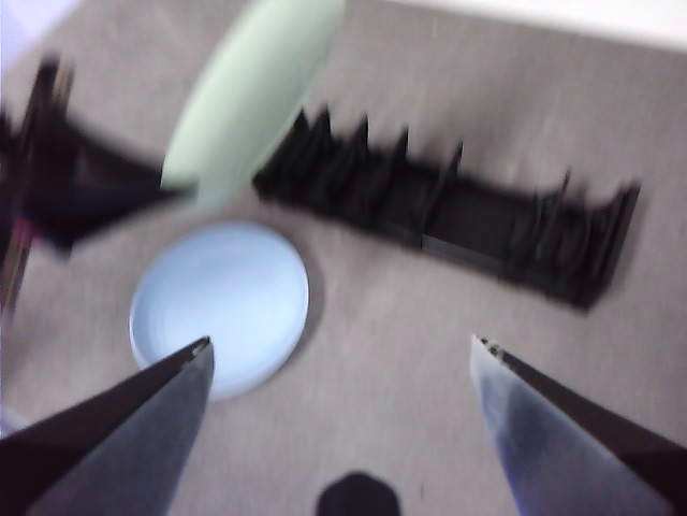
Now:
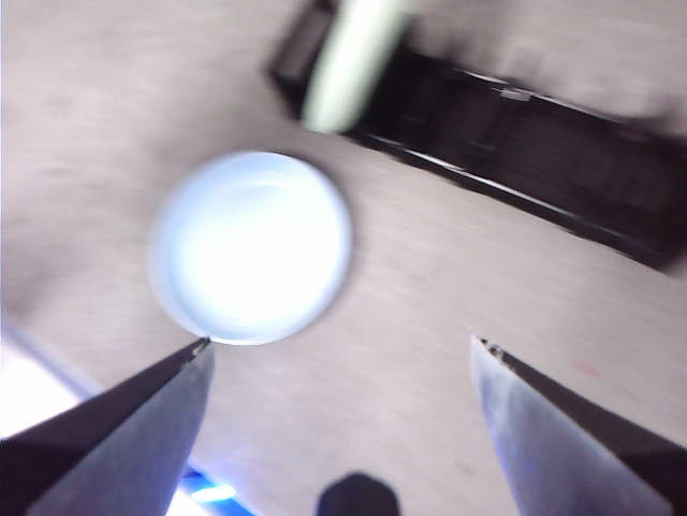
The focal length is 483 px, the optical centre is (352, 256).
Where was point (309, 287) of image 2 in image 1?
[275, 339]
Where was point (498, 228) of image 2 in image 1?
[441, 282]
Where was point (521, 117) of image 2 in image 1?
[454, 192]
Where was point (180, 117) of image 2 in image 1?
hidden
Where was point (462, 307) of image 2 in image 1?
[413, 352]
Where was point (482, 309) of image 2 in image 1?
[431, 352]
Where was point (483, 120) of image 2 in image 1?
[424, 194]
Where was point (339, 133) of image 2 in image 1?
[302, 206]
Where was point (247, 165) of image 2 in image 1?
[219, 232]
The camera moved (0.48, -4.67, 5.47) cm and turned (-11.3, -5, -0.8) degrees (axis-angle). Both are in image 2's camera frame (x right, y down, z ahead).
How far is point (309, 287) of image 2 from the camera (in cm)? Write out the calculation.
Same point in image 1: (275, 339)
Lens distortion: small
Without the rotation = (275, 339) rotated by (11.3, 5, 0.8) degrees = (318, 242)
Shift in y = 242 - 287 = -45 px
Pixels from centre = 242 - 256 = -14 px
Depth = (focal length * move down - pixels from centre * move ahead) / shift = (483 * (-4.67) - (-14) * 5.47) / (-45) = (-2255.61 - (-76.58)) / (-45) = -2179.03 / (-45) = 48.4 cm
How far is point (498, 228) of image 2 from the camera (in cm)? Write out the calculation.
Same point in image 1: (441, 282)
Lens distortion: small
Without the rotation = (441, 282) rotated by (11.3, 5, 0.8) degrees = (487, 187)
Shift in y = 187 - 228 = -41 px
Pixels from centre = 187 - 256 = -69 px
Depth = (focal length * move down - pixels from centre * move ahead) / shift = (483 * (-4.67) - (-69) * 5.47) / (-41) = (-2255.61 - (-377.43)) / (-41) = -1878.18 / (-41) = 45.8 cm
